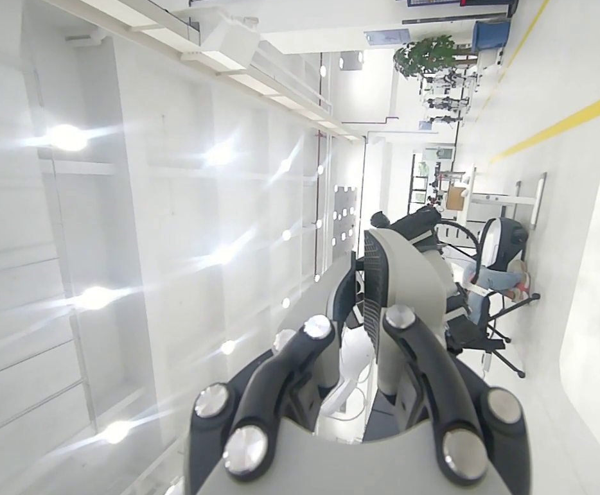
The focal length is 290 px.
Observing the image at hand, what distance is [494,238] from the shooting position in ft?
7.547

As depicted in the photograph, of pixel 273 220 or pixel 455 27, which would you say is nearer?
pixel 455 27

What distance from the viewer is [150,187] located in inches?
178.53

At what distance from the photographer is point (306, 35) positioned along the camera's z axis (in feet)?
16.089

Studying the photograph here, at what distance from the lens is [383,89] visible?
6692 mm

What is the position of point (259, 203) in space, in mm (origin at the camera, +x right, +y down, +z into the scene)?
(-739, -882, 6098)

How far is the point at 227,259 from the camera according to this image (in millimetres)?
5580

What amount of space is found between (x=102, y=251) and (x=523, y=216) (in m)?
5.218

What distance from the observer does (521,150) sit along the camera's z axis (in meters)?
2.588

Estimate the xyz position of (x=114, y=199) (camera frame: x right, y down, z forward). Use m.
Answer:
(-2.401, -0.637, 4.461)

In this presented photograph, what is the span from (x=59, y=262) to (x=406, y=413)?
5.139 m

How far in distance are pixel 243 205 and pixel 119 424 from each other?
378.5cm

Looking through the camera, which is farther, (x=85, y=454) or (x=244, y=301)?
(x=244, y=301)

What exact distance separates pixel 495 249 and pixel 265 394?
108.80 inches

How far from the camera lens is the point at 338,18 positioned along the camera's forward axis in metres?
4.501

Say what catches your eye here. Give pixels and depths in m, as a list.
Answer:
- potted plant (430, 57): 4.561 m

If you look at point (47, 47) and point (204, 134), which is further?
point (204, 134)

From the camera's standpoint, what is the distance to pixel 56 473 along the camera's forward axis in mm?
4157
